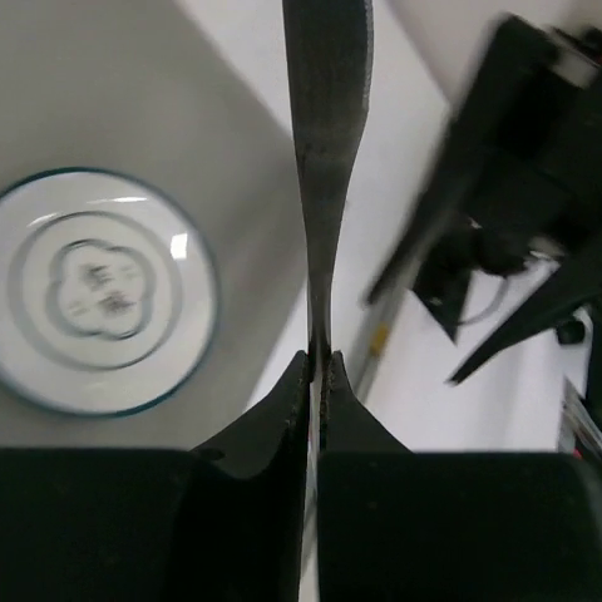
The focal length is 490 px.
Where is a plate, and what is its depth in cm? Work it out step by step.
Position in the image: (88, 281)
Endpoints: (87, 169), (87, 414)
Apparent span = 414 - 169 = 245 px
Actual span ≈ 17.4 cm
Depth = focal length * actual span / apparent span = 490 * 17.4 / 245 = 34.8 cm
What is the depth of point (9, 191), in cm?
31.9
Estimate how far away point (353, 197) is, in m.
0.597
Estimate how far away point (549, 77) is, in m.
0.191
